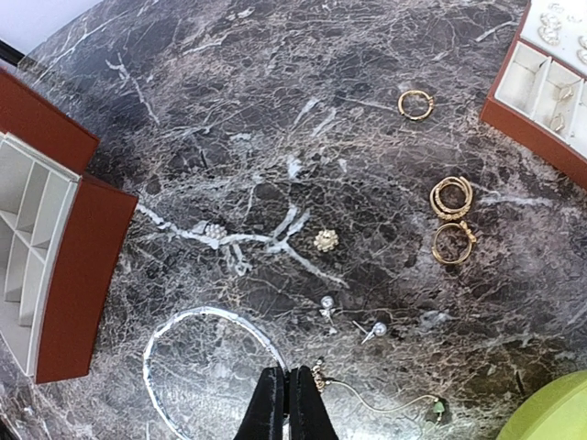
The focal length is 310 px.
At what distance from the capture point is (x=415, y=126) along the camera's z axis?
6.74 inches

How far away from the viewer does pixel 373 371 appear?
0.503 ft

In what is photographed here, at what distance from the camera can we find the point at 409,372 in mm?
147

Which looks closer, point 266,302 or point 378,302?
point 378,302

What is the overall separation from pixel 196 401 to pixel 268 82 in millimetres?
230

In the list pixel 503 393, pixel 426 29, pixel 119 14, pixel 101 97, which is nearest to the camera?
pixel 503 393

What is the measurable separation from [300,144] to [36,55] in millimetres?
640

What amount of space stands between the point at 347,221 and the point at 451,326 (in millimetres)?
83

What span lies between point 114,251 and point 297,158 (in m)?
0.161

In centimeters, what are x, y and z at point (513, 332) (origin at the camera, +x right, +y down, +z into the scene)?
(12.3, 6.0, 13.1)

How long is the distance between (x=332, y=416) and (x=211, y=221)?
14.4 centimetres

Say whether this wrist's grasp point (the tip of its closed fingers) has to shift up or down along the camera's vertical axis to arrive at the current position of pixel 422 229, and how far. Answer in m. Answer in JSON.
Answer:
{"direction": "up", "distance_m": 0.047}

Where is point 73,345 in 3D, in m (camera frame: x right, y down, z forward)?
(-0.174, 0.103, 0.205)

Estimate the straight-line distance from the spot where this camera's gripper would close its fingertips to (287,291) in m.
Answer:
0.086

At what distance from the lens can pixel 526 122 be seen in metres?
0.128

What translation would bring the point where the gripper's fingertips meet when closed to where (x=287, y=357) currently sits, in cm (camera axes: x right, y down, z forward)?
(0.1, 2.7, 7.8)

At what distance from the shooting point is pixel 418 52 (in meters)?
0.179

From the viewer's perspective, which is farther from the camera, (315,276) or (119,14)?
(119,14)

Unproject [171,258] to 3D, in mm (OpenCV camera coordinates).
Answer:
(-80, 26, 212)

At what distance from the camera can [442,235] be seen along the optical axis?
155 mm

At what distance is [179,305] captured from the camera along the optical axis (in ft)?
0.664

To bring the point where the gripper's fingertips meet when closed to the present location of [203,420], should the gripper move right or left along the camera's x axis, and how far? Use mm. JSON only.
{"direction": "left", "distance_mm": 56}

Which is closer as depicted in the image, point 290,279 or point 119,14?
point 290,279

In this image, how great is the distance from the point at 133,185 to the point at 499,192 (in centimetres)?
26.3

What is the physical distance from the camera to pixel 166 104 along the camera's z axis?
24.5 cm

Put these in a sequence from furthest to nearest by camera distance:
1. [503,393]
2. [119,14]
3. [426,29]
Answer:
[119,14] → [426,29] → [503,393]

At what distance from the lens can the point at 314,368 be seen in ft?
0.537
